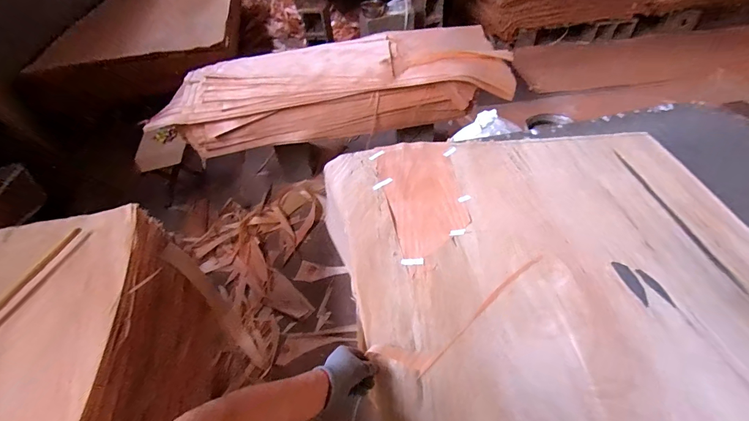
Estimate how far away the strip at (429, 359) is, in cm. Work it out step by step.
Endpoints: (365, 355), (541, 259)
Physical size: about 39.1 cm
Apparent size = sqrt((541 - 365)^2 + (355 - 259)^2) = 200 px
Focal length: about 340 px
Depth = focal length * physical size / apparent size = 340 * 39.1 / 200 = 66.5 cm
